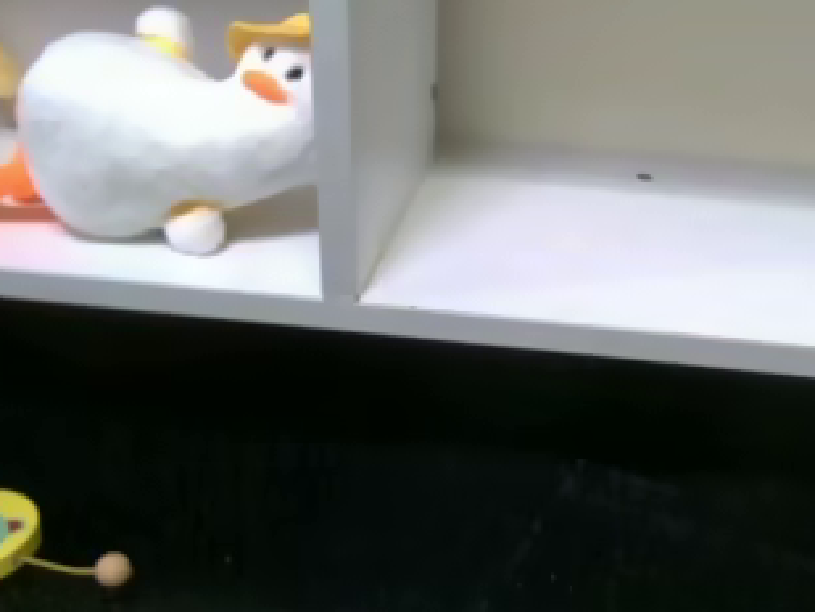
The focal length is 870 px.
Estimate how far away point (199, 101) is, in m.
0.323
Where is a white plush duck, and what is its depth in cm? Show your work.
Position in the image: (159, 146)
Opposite edges: (101, 237), (105, 36)
Size in the image = √((105 − 101)² + (237 − 36)²) = 201 px
True size ≈ 7.5 cm
Distance from the camera = focal length × true size / size in the image = 870 × 7.5 / 201 = 32.5 cm
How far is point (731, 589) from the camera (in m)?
0.328
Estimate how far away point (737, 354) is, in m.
0.308
